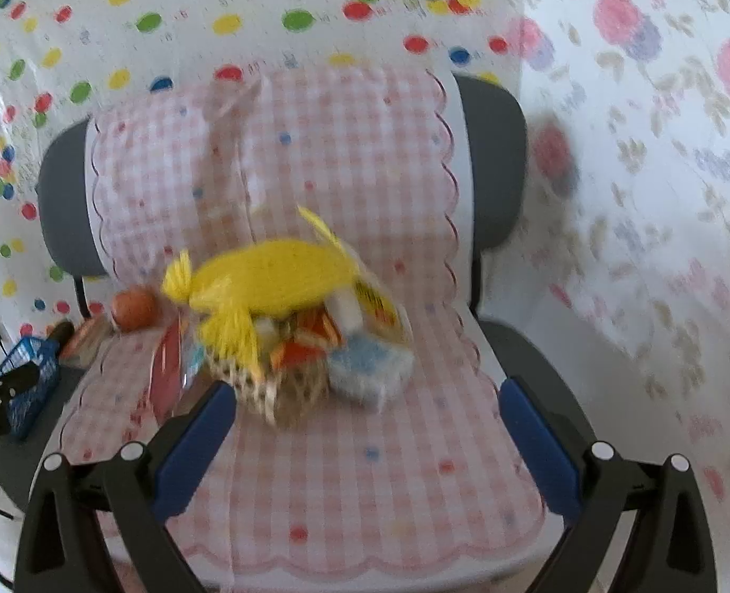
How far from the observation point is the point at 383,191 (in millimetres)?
409

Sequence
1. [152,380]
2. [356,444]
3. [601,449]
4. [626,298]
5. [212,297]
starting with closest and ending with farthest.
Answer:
[601,449], [212,297], [356,444], [152,380], [626,298]

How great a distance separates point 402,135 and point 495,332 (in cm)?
29.9

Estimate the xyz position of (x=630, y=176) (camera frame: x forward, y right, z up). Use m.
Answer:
(0.367, 0.426, 0.191)

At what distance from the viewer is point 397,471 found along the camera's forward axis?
273 millimetres

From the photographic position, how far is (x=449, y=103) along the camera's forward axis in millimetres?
376

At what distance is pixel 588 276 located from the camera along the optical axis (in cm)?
50.4

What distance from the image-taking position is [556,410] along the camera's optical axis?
31.2 centimetres

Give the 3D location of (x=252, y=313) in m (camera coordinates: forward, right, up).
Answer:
(0.268, -0.096, -0.015)

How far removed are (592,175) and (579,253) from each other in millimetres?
151

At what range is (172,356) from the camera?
12.67 inches

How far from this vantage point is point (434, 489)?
255mm

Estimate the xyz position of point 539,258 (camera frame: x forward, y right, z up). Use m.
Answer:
(0.636, 0.379, 0.081)

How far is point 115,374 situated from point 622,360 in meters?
0.807

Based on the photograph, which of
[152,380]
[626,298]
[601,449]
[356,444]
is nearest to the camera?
[601,449]

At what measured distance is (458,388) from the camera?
35.7 cm

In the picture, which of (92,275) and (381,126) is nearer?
(381,126)

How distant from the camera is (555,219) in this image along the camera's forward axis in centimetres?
56.9

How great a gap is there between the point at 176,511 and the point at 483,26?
2.557 ft

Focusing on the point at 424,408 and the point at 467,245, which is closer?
the point at 424,408

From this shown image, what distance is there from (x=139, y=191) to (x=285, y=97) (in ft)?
0.801

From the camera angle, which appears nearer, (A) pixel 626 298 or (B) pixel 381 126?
(B) pixel 381 126

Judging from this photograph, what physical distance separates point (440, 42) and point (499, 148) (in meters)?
0.297
